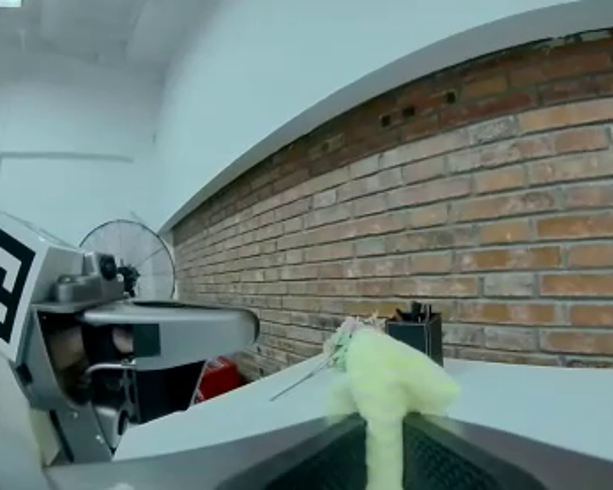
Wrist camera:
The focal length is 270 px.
> If I'm looking through this camera, how far away is the surface at (405, 473)? Tell me briefly.
It's roughly 8.0 centimeters from the lens.
> Tell me how far it is between the surface at (350, 358) and the surface at (287, 280). Tell me briefly.
About 99.9 centimeters apart.
> From where this photo was taken, how far away is the surface at (350, 358)? Tell me briefly.
Approximately 10.7 centimeters.
> Which is farther away in this picture, the surface at (322, 85) or the surface at (260, 68)? Tell me briefly.
The surface at (260, 68) is the more distant one.
